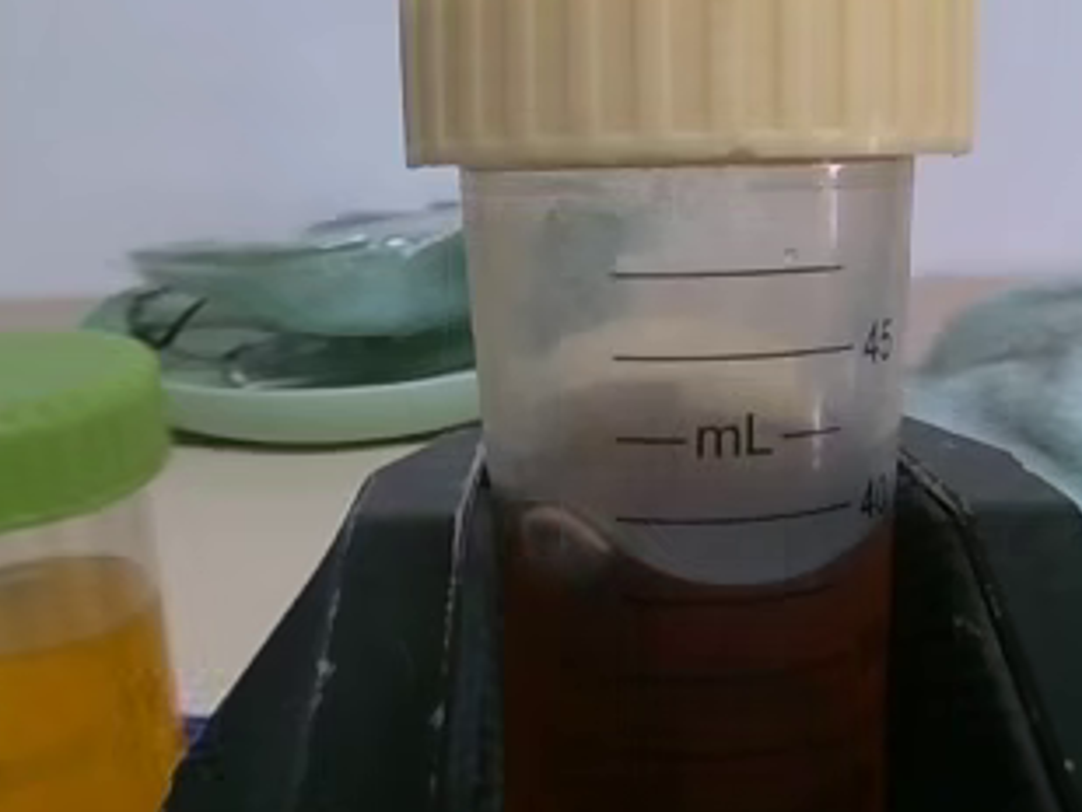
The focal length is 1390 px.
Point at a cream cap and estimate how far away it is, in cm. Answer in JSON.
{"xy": [744, 36], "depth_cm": 7.0}
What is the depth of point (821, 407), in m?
0.08
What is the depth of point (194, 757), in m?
0.07
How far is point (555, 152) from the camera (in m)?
0.07
